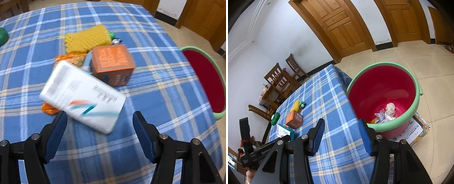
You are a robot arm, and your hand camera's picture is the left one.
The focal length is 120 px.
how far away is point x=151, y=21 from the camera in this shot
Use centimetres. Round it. 30 cm.
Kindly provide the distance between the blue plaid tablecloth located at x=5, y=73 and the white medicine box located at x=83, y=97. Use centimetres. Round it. 18 cm.
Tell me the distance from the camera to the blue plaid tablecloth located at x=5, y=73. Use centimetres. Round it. 16 cm.
